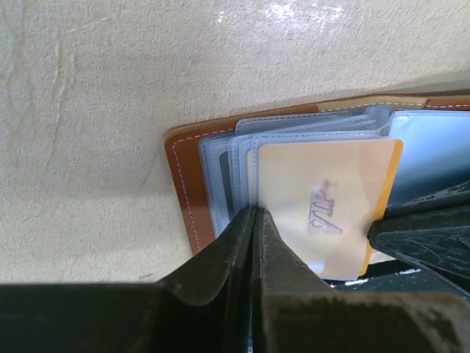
Relative to the camera, the cream credit card at (326,179) sits at a depth of 145 mm.
The side of the gripper that the cream credit card at (326,179) is on is the right.
